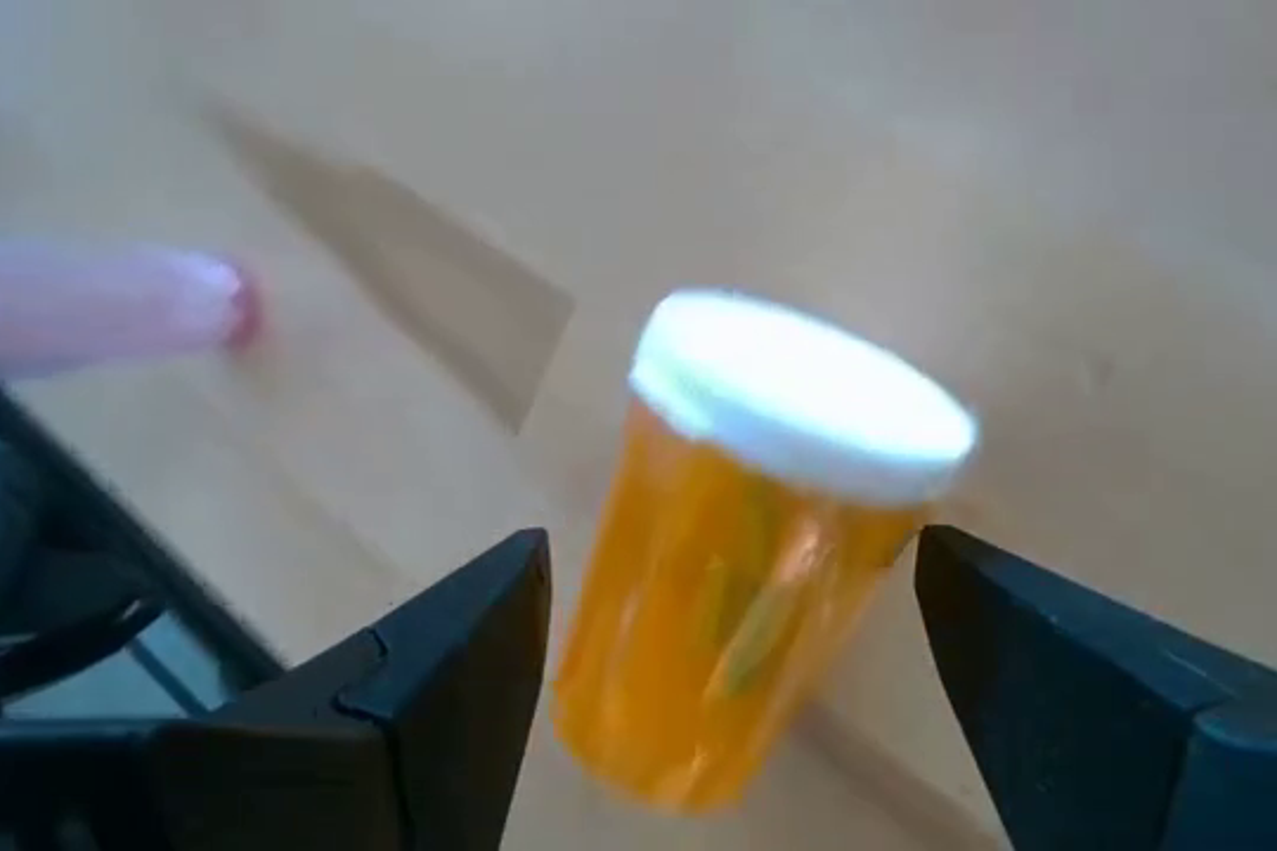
Physically, the orange bottle is about 3 inches in length.
